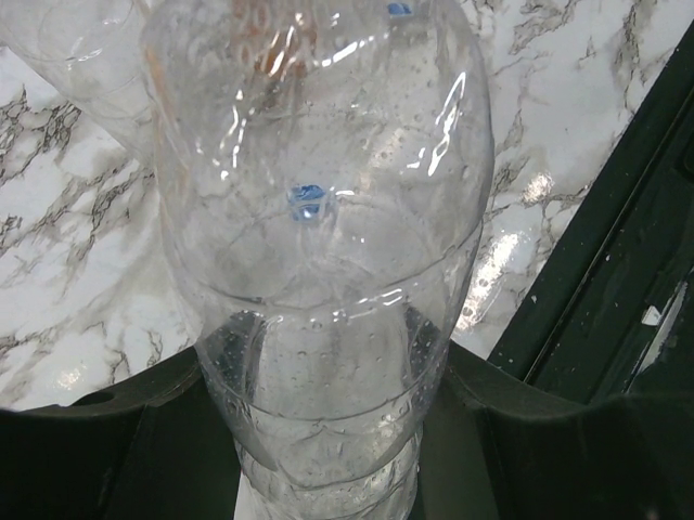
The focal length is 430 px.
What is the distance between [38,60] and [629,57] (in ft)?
1.395

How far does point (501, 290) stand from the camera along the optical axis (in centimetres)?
32.5

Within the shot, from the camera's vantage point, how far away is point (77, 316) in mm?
309

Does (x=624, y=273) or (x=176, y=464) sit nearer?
(x=176, y=464)

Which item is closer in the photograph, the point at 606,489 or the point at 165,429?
the point at 606,489

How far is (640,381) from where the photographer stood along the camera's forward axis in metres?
0.316

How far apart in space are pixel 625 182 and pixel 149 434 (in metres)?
0.392

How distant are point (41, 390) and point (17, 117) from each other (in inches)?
8.37

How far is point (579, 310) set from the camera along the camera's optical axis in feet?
1.076

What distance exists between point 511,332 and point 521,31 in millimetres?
255

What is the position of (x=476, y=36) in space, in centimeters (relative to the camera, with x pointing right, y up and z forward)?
(10.8, 19.5, 35.8)

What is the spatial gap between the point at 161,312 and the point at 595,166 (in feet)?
1.185

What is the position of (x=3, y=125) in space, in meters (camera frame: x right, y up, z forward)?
(-0.272, 0.110, 0.330)

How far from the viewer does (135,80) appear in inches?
8.38

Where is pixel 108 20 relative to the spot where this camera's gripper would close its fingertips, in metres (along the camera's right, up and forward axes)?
(-0.099, 0.126, 0.034)

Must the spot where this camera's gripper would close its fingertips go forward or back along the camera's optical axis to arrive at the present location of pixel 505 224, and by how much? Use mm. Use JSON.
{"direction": "forward", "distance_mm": 184}

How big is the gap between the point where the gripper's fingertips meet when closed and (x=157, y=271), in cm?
21.7

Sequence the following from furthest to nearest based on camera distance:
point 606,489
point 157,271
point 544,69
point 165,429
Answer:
point 544,69
point 157,271
point 165,429
point 606,489

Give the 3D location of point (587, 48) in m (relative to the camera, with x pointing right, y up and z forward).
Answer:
(0.204, 0.187, 0.361)

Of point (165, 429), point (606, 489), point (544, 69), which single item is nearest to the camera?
point (606, 489)

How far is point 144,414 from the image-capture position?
0.066 m

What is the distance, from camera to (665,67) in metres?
0.362

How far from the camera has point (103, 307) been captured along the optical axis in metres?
0.311

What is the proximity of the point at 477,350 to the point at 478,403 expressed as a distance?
261 millimetres

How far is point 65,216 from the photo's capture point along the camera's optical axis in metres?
0.320

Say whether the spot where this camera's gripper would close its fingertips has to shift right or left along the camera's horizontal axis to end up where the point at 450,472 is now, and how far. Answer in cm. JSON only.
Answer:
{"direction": "right", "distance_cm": 2.6}
